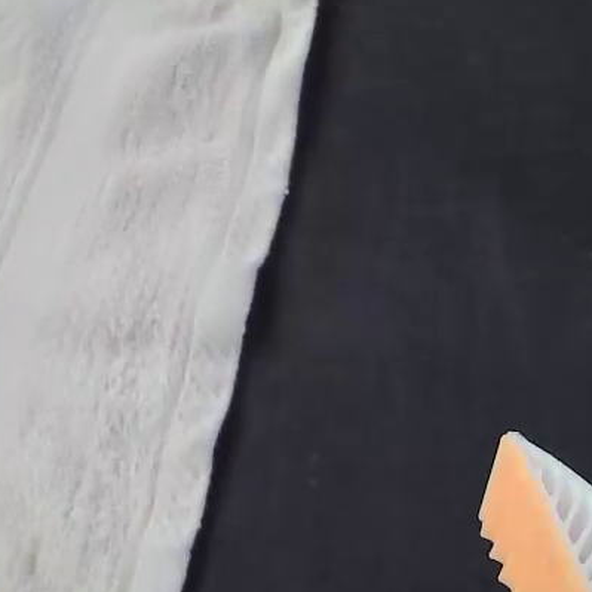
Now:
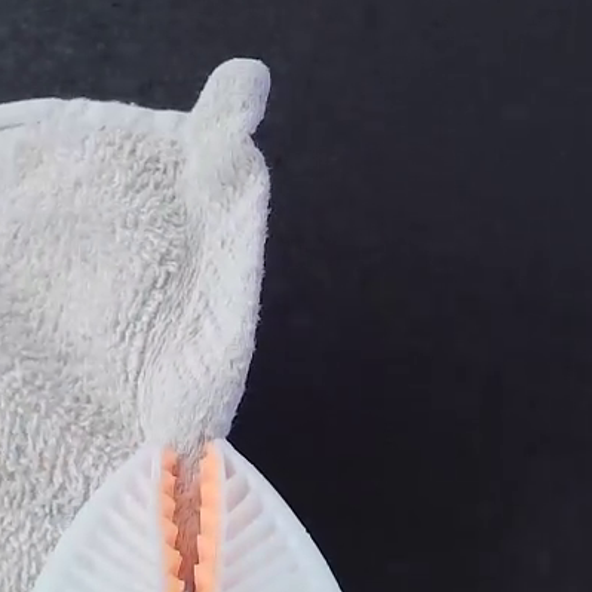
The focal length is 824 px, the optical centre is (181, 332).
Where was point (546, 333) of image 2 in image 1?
[464, 107]
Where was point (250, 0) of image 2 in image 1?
out of view
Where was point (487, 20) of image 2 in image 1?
out of view
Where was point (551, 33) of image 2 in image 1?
out of view
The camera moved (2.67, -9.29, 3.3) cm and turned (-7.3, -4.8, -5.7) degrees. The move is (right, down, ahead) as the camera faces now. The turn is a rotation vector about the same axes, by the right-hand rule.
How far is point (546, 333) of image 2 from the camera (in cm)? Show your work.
Same point in image 1: (464, 107)
Lens distortion: too large to triangulate
Estimated depth ≈ 19.2 cm
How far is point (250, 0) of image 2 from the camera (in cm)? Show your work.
Same point in image 1: out of view, so can't triangulate
Estimated depth ≈ 23.7 cm
